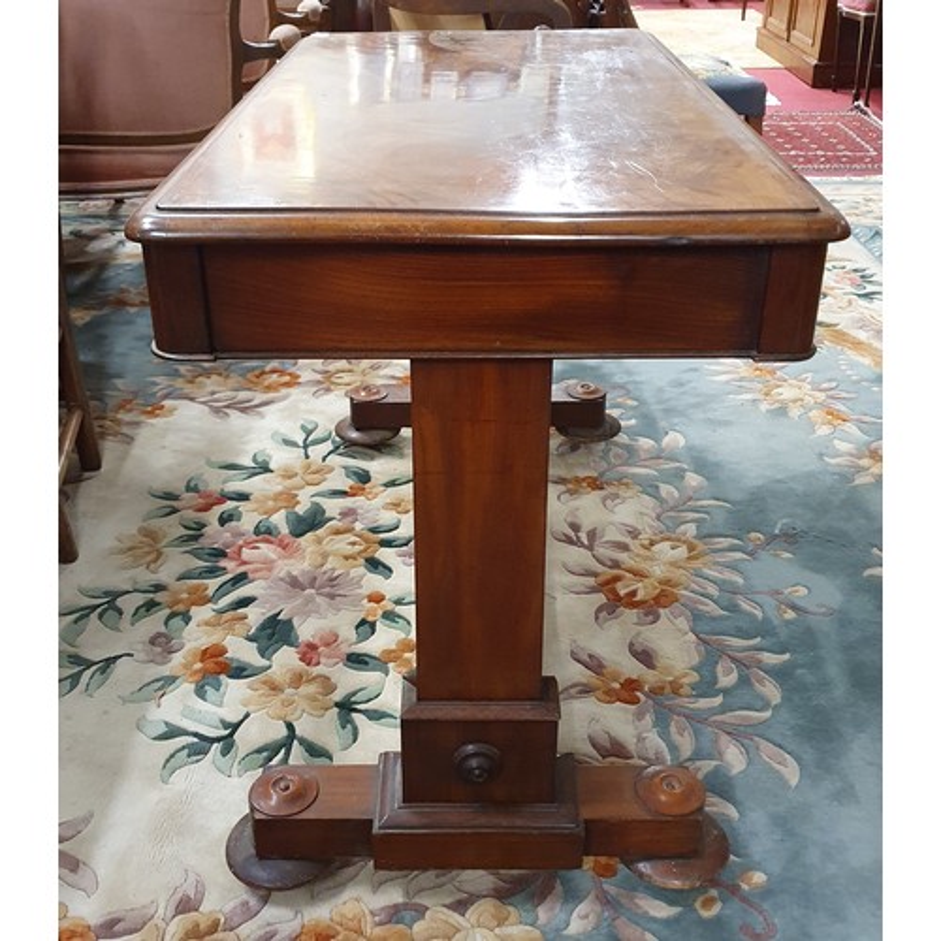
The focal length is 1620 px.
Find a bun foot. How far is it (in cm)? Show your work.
Position in the image: (266, 868)
Edges: (226, 845), (311, 881)
Apparent size = √((311 − 226)² + (881 − 845)²) = 92 px
Physical size ≈ 9.7 cm
Distance = focal length × physical size ÷ apparent size = 1620 × 9.7 ÷ 92 = 170.8 cm
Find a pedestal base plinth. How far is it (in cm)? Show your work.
Position in the image: (473, 829)
Edges: (232, 832), (714, 825)
Apparent size = √((714 − 232)² + (832 − 825)²) = 482 px
Physical size ≈ 50.7 cm
Distance = focal length × physical size ÷ apparent size = 1620 × 50.7 ÷ 482 = 170.4 cm
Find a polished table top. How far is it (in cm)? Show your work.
Position in the image: (490, 143)
Edges: (213, 138), (823, 206)
Apparent size = √((823 − 213)² + (206 − 138)²) = 614 px
Physical size ≈ 59.1 cm
Distance = focal length × physical size ÷ apparent size = 1620 × 59.1 ÷ 614 = 155.9 cm
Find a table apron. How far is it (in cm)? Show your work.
Position in the image: (484, 300)
Edges: (151, 300), (817, 300)
Apparent size = 817 − 151 = 666 px
Physical size ≈ 57.0 cm
Distance = focal length × physical size ÷ apparent size = 1620 × 57.0 ÷ 666 = 138.6 cm
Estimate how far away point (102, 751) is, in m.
1.871
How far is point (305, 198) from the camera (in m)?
1.396
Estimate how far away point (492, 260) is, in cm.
136.4
